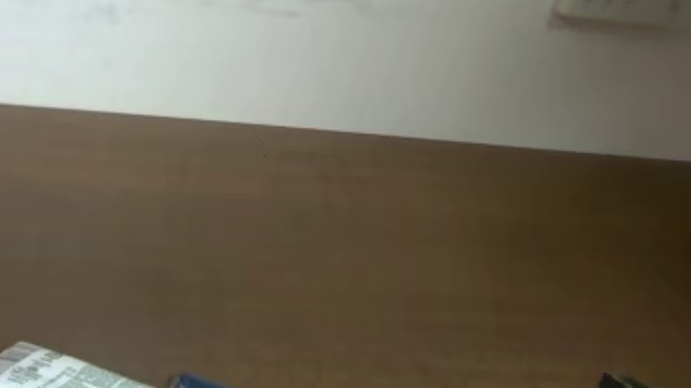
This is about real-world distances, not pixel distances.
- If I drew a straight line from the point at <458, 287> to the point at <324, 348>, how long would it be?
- Approximately 4.9 in
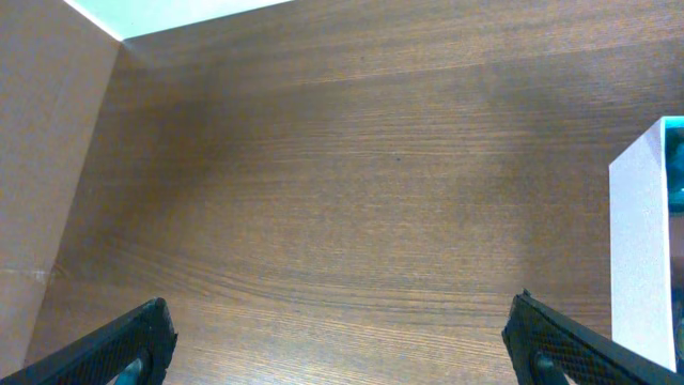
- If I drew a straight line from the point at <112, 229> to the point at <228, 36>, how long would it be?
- Approximately 13.3 in
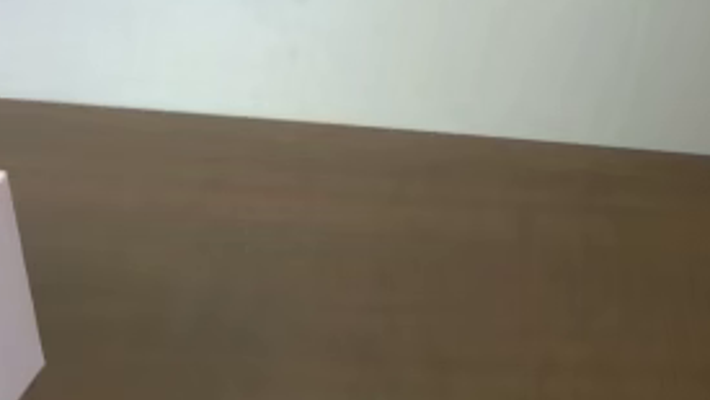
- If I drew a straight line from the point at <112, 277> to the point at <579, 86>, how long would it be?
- Approximately 13.6 in
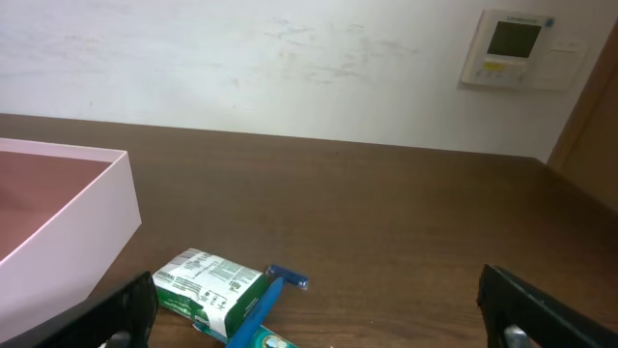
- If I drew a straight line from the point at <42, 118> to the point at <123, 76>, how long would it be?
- Approximately 6.9 in
